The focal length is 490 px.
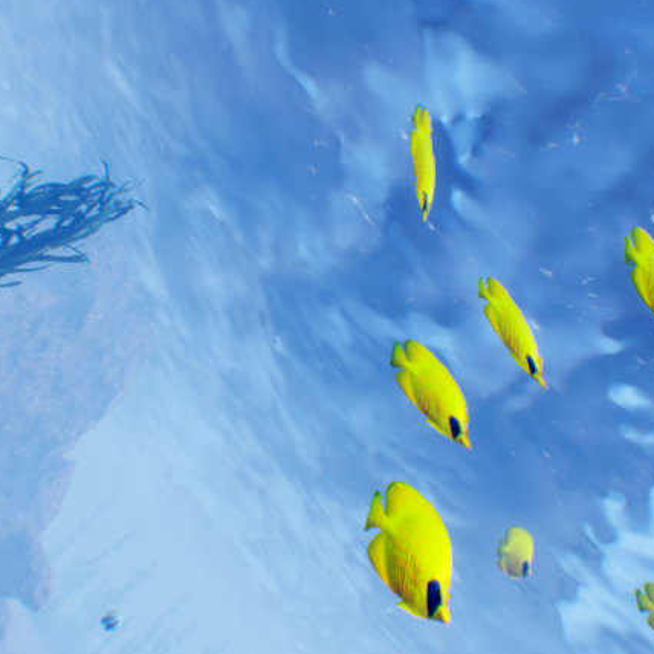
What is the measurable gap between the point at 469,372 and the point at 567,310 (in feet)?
10.6

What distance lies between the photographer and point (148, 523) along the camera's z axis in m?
72.7

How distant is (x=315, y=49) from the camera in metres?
10.3

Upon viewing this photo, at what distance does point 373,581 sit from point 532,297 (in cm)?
1898

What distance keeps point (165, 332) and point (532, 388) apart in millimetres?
19698

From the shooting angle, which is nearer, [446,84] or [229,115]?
[446,84]

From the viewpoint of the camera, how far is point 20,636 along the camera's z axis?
24427 mm

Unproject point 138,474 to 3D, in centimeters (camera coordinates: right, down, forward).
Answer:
(-2188, 1680, 5658)

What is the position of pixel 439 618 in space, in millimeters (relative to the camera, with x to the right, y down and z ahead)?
(562, 1469, 2610)

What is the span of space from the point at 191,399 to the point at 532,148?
24.5 metres

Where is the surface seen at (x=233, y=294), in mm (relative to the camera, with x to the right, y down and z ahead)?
(-3654, -1316, 18611)

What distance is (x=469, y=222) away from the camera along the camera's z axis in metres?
10.1

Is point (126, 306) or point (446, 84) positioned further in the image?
point (126, 306)

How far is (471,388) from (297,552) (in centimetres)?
2172

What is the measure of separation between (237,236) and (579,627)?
617 inches

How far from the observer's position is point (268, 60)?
1130 centimetres

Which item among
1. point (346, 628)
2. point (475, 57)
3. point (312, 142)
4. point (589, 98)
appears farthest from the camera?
point (346, 628)

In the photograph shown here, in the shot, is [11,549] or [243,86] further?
[11,549]

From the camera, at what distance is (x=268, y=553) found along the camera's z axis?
34897 millimetres

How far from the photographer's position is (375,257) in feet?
41.0

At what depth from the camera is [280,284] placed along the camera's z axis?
16.1 metres

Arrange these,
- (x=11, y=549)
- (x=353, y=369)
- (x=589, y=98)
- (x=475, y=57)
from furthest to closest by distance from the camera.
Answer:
(x=11, y=549) → (x=353, y=369) → (x=475, y=57) → (x=589, y=98)

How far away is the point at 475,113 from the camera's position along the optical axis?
347 inches
